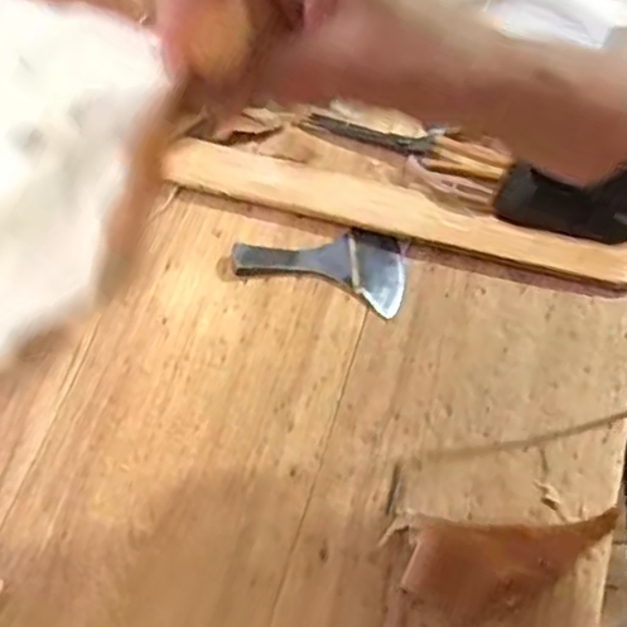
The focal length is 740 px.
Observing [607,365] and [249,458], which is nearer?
[249,458]

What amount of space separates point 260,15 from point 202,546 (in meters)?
0.307

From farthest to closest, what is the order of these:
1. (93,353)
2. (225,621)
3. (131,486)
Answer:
(93,353), (131,486), (225,621)

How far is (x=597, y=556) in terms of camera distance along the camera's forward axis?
44.9 centimetres

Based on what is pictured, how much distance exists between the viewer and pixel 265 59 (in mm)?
270

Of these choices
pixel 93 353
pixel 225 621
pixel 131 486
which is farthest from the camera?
pixel 93 353

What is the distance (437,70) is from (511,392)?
0.973 feet

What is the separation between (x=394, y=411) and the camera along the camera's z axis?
1.639ft

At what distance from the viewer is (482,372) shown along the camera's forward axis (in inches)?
20.74

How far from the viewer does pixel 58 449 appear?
0.470 metres

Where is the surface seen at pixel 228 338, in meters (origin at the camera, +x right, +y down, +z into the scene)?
(-0.061, 0.018, 0.530)

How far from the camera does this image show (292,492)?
463 mm

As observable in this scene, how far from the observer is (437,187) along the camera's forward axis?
0.603 m

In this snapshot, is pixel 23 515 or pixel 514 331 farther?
pixel 514 331

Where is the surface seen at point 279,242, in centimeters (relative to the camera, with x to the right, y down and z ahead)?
(-2.8, -5.6, 59.0)

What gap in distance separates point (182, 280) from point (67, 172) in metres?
0.300

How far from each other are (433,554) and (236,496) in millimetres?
123

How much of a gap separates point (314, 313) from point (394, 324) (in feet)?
0.194

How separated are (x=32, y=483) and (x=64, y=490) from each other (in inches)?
0.86

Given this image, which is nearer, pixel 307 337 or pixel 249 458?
pixel 249 458

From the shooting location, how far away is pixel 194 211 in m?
0.600

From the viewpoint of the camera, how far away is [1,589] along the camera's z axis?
16.31 inches

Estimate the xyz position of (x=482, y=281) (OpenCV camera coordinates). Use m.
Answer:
(0.127, -0.024, 0.574)
